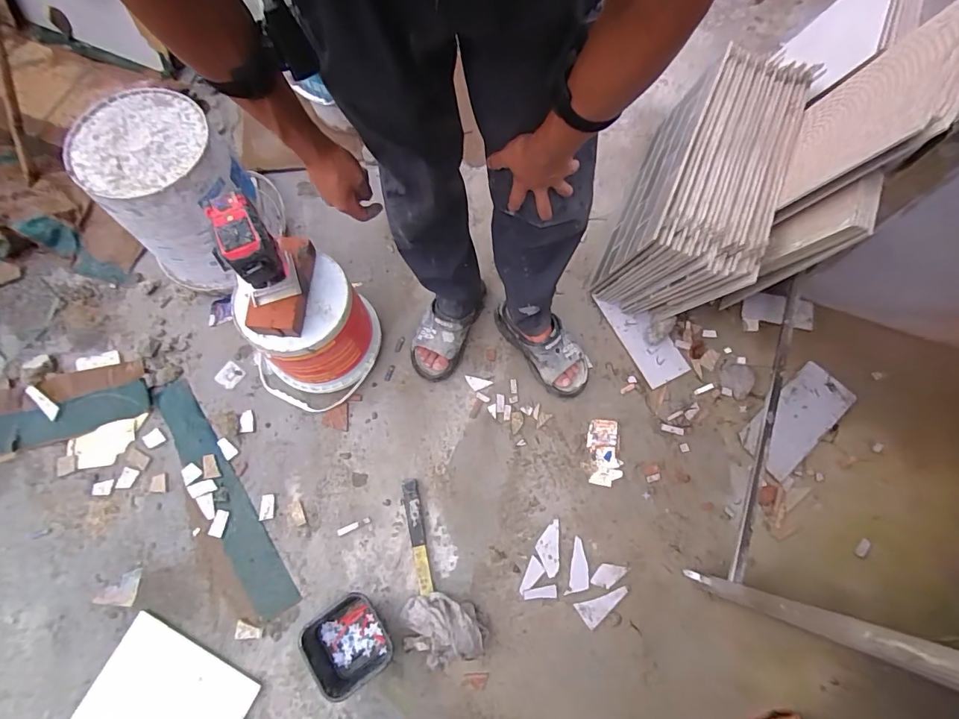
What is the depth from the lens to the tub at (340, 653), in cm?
100.4
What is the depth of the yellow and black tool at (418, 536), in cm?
110.6
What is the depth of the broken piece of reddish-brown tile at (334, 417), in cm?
119.4
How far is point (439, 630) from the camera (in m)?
0.977
